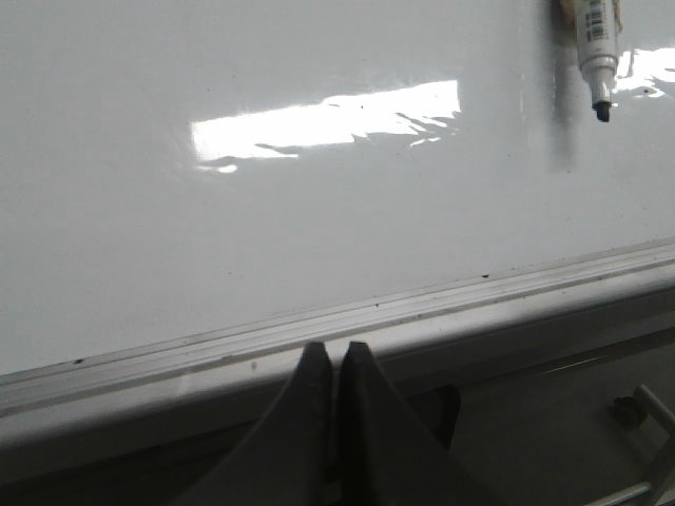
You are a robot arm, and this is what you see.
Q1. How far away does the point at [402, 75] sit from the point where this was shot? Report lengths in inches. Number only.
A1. 8.2

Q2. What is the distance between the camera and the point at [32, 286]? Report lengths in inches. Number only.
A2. 6.0

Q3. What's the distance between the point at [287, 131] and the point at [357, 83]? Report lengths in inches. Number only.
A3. 1.4

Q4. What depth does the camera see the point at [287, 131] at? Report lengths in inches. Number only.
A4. 7.4

